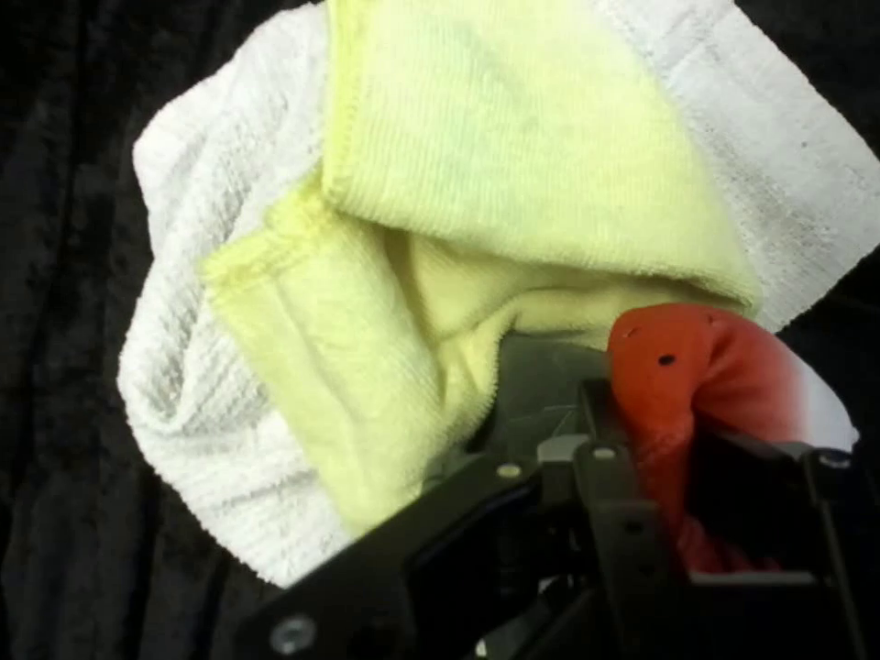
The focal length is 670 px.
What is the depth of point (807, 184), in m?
0.22
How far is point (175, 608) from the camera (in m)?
0.27
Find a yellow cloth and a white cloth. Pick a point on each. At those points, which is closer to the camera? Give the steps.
Yellow cloth: pixel (505, 209), depth ≈ 18.0 cm
White cloth: pixel (228, 145), depth ≈ 23.7 cm
Depths: 18.0 < 23.7
Closer to the camera: yellow cloth
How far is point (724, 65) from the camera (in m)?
0.23
